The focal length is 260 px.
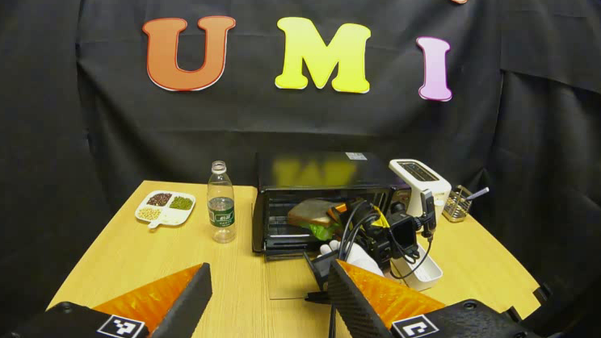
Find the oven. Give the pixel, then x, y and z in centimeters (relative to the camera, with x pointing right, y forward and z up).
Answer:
(325,185), at (4.7, 48.2, -3.4)

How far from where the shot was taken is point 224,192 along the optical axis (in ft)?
1.648

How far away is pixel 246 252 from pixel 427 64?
0.938 metres

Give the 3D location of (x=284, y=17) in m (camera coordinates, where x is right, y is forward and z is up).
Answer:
(-0.037, 0.689, 0.548)

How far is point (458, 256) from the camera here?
0.538m

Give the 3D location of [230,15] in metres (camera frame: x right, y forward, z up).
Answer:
(-0.205, 0.651, 0.545)

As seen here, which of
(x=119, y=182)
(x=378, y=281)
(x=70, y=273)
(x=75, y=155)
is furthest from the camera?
(x=119, y=182)

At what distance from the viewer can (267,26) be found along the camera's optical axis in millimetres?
691

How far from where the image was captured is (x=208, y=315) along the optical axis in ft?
1.168

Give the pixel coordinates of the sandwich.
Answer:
(313,214)

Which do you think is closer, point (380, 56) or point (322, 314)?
point (322, 314)

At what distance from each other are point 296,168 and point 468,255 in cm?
52.4

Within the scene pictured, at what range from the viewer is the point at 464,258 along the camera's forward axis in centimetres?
52.8

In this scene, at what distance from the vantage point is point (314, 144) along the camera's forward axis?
865 mm

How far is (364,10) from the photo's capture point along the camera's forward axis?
0.723 metres

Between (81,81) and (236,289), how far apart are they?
848 millimetres

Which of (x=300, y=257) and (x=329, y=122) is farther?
(x=329, y=122)

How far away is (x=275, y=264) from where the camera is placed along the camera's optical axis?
507 mm

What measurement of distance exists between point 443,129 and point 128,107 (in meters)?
1.173
